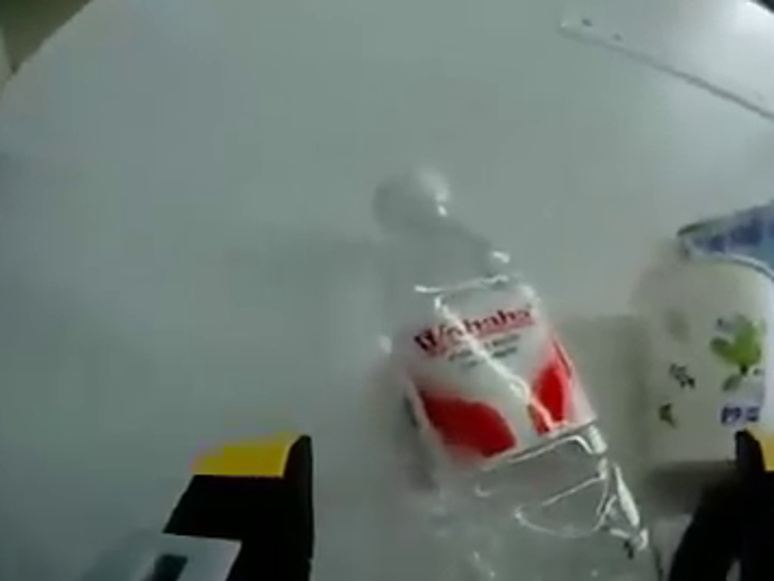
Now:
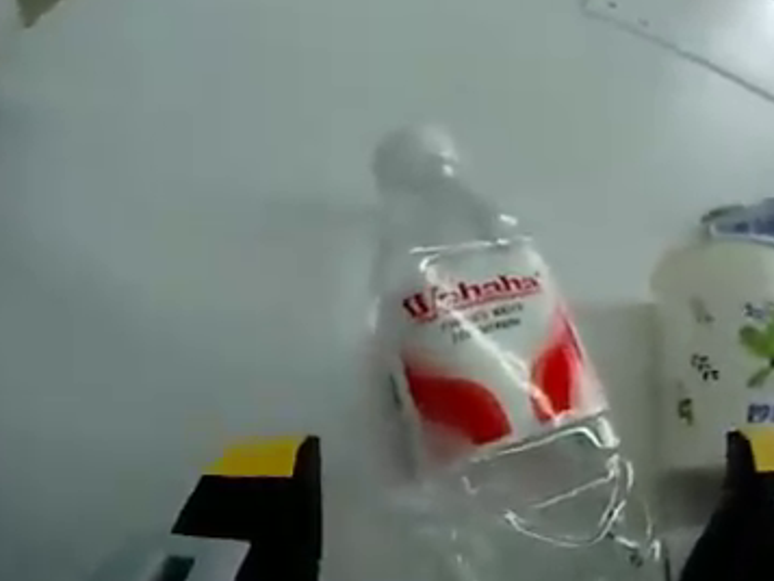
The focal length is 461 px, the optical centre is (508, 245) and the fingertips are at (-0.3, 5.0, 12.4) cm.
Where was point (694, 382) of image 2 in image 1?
[673, 389]
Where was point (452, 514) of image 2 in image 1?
[467, 516]
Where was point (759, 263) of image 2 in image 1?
[730, 280]
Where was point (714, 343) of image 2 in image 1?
[690, 354]
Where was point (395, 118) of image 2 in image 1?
[387, 154]
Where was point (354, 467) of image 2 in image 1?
[373, 475]
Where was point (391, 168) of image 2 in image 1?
[390, 209]
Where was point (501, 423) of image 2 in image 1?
[507, 436]
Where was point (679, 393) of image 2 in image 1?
[660, 399]
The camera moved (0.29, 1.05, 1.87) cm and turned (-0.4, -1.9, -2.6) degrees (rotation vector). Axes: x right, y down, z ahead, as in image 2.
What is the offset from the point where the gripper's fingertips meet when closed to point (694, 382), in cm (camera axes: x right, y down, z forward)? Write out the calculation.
In image 1: (673, 389)
Lens distortion: too large to triangulate
Estimated depth ~ 14.1 cm
Right of the camera ~ 6.3 cm
Down from the camera ~ 4.6 cm
From the fingertips = (right, down, depth) - fingertips = (6.3, 4.6, 14.1) - (-0.3, 5.0, 12.4) = (6.6, -0.4, 1.7) cm
Between the fingers? no
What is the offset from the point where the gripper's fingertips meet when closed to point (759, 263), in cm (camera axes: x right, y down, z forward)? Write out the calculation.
In image 1: (730, 280)
Lens distortion: too large to triangulate
Estimated depth ~ 15.0 cm
Right of the camera ~ 9.2 cm
Down from the camera ~ 0.7 cm
From the fingertips = (right, down, depth) - fingertips = (9.2, 0.7, 15.0) - (-0.3, 5.0, 12.4) = (9.5, -4.3, 2.6) cm
Between the fingers? no
